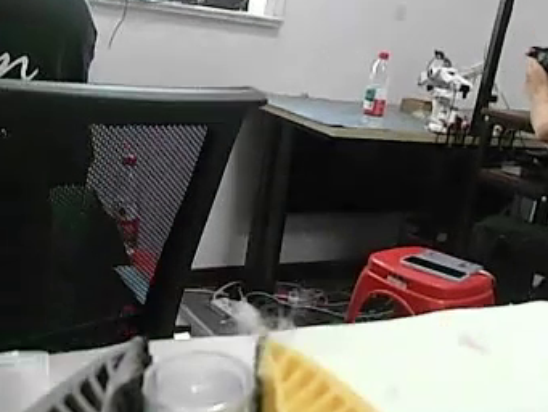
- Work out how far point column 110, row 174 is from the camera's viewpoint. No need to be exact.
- Point column 110, row 174 sits 57cm from the camera.
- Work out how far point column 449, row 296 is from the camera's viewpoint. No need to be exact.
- Point column 449, row 296 sits 181cm from the camera.
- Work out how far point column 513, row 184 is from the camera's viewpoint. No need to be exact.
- Point column 513, row 184 sits 212cm from the camera.
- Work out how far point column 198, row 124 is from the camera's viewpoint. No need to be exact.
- Point column 198, row 124 sits 58cm from the camera.
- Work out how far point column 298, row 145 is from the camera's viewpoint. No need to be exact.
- Point column 298, row 145 sits 229cm from the camera.
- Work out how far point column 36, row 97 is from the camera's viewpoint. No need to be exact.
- Point column 36, row 97 sits 50cm from the camera.
